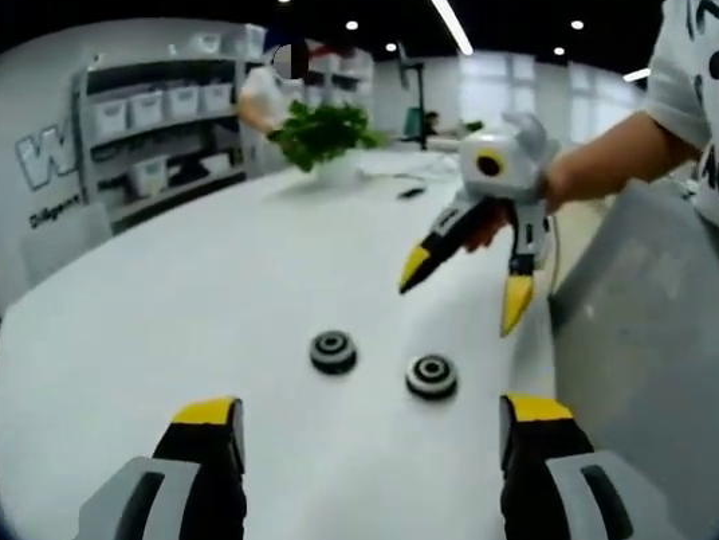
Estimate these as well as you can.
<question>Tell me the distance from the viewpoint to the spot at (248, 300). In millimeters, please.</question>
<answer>363 millimeters.</answer>
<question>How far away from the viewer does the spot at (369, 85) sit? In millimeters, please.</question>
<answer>4079 millimeters.</answer>
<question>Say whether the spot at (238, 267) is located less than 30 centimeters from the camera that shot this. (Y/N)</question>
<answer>N.</answer>
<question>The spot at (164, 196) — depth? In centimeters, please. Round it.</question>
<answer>183 centimeters.</answer>
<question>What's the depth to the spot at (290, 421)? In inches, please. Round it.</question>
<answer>8 inches.</answer>
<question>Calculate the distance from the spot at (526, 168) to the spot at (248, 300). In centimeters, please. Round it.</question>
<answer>36 centimeters.</answer>
